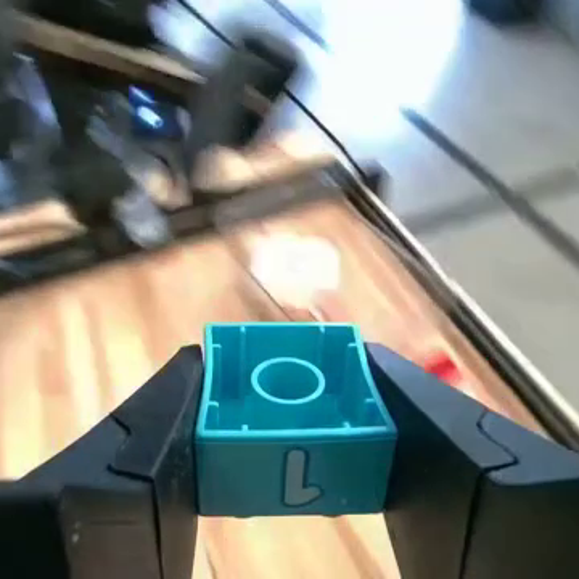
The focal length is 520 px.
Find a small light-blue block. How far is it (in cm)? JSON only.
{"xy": [296, 435], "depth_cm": 8.2}
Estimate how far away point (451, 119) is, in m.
2.629
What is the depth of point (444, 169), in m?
2.365
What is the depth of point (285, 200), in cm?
80.5
